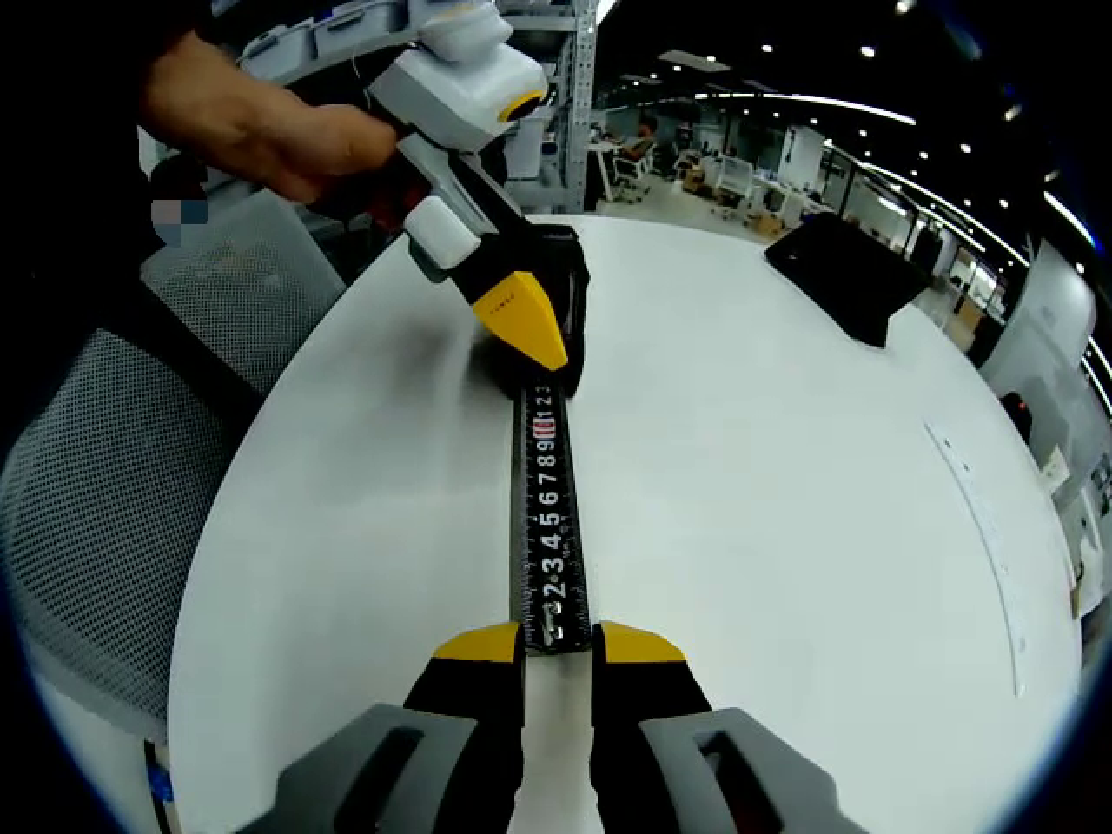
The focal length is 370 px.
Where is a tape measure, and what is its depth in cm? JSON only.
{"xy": [549, 607], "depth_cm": 11.8}
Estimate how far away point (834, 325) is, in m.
0.33
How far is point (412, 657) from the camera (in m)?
0.12
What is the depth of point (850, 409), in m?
0.23
